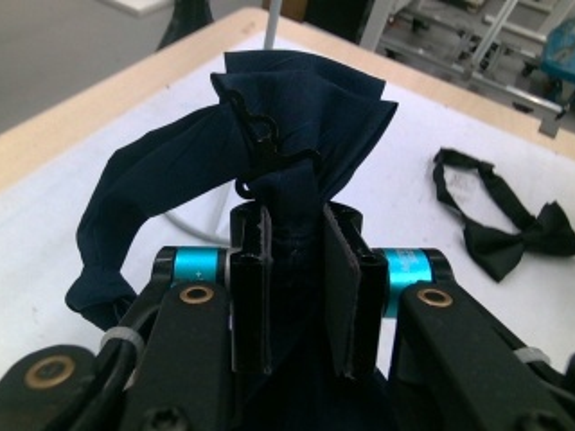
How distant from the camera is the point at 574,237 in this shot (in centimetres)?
33.8

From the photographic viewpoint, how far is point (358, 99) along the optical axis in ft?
0.31

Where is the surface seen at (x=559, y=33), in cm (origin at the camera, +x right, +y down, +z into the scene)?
(143.3, -96.5, 217.4)

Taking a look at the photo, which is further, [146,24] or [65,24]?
[146,24]

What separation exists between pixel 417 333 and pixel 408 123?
40.1cm

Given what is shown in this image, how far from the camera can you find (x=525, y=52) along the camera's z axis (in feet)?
7.16

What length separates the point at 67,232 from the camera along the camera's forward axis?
0.827ft

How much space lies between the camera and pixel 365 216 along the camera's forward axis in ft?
1.06

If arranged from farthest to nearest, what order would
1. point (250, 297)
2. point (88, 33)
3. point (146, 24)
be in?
point (146, 24) → point (88, 33) → point (250, 297)

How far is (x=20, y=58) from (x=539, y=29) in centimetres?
304.8

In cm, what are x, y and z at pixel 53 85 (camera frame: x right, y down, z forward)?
(-85.0, -47.3, 134.2)

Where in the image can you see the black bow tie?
[514, 227]

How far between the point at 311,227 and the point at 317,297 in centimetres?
1.7

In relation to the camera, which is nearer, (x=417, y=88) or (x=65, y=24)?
(x=417, y=88)

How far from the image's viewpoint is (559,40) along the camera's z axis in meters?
2.07

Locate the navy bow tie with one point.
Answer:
(297,135)

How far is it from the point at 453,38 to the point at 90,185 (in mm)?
2553

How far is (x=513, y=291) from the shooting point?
30.5 cm

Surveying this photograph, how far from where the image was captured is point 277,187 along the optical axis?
8.5 centimetres
